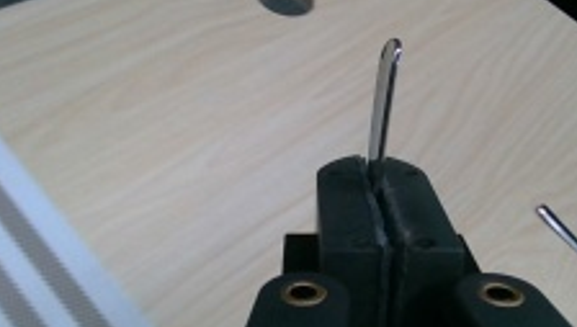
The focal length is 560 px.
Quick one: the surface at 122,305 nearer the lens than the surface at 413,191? No
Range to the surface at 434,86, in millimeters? 439
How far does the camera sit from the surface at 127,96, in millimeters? 366
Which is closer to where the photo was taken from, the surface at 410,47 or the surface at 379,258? surface at 379,258
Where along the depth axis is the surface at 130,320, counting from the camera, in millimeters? 282
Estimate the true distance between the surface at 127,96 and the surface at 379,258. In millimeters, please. 314
